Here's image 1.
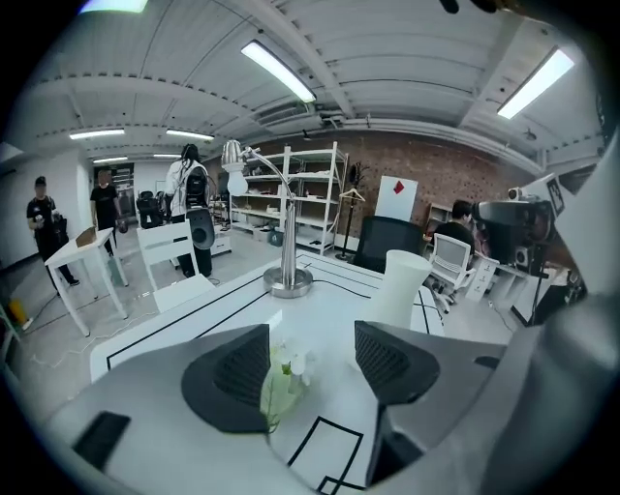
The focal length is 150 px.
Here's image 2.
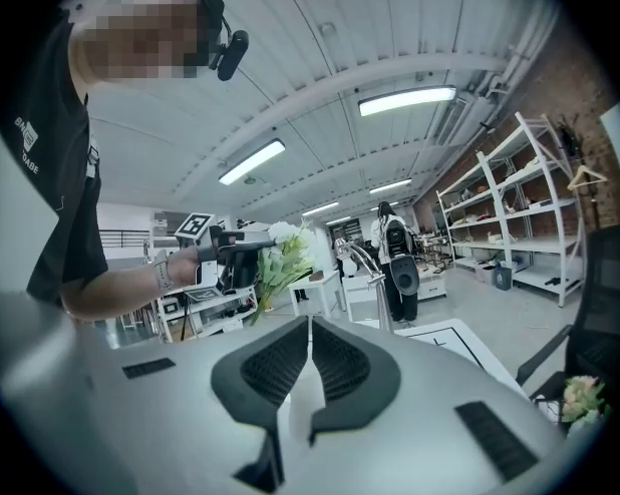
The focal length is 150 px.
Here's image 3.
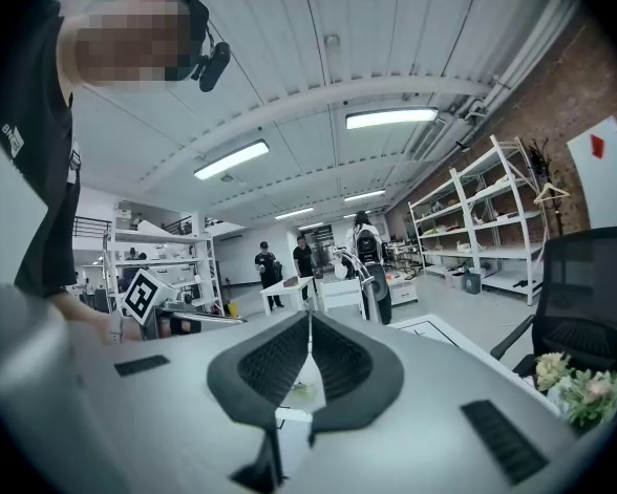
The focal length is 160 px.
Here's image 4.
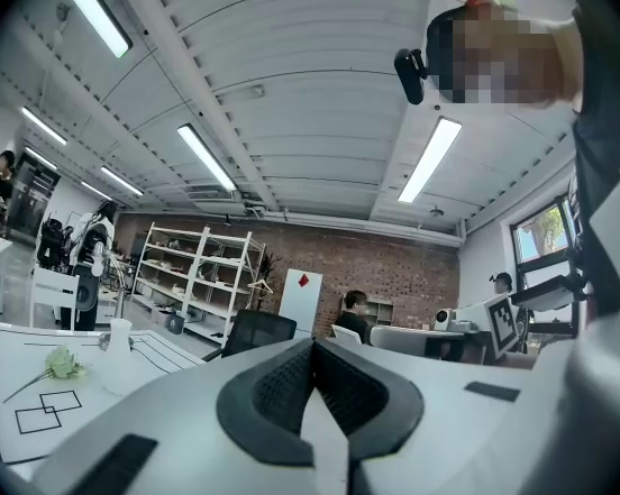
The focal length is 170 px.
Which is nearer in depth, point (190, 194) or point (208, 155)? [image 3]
point (208, 155)
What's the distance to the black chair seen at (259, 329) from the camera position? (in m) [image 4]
1.18
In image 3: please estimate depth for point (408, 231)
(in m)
4.68
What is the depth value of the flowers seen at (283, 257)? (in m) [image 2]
0.27
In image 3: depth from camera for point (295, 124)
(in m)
1.86
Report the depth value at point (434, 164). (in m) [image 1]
1.90
